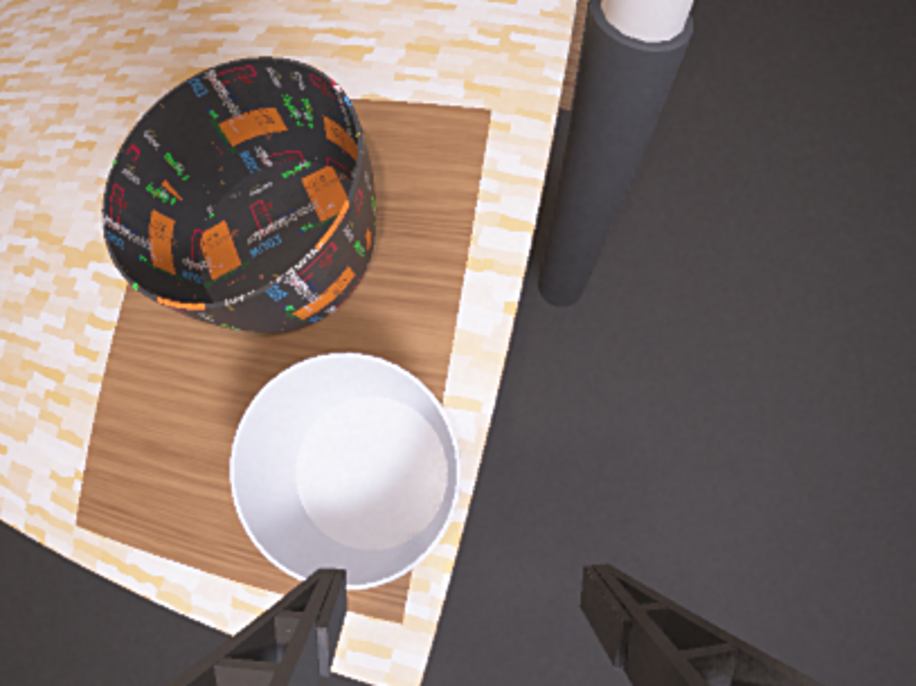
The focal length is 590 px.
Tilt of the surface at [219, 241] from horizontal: 0 deg
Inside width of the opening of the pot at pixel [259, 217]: 6.4 inches
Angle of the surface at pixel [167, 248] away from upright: 9 deg
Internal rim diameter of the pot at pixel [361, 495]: 4.8 inches
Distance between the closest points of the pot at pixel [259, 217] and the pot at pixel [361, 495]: 1.4 inches
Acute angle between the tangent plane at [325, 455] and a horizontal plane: 0 deg
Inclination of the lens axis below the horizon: 76 deg
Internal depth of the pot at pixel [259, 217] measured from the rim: 4.2 inches
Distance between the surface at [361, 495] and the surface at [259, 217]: 8.6 inches
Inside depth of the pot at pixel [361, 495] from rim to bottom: 3.0 inches
